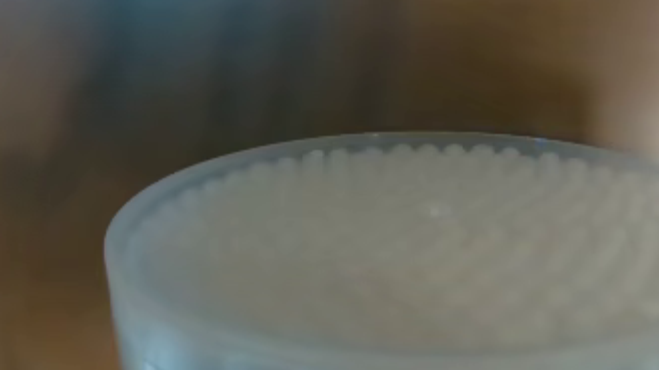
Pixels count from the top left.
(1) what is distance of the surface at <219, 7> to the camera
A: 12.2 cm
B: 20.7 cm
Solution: A: 12.2 cm
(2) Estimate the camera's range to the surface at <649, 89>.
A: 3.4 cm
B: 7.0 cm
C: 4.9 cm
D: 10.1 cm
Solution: D: 10.1 cm
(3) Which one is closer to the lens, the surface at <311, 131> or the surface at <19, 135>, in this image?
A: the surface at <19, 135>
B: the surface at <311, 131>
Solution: B: the surface at <311, 131>
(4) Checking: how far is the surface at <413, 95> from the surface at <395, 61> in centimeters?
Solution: 0.7 cm.
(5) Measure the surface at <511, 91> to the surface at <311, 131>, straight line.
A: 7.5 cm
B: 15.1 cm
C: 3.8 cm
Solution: C: 3.8 cm
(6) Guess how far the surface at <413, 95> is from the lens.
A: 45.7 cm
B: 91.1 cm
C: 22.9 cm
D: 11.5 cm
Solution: D: 11.5 cm
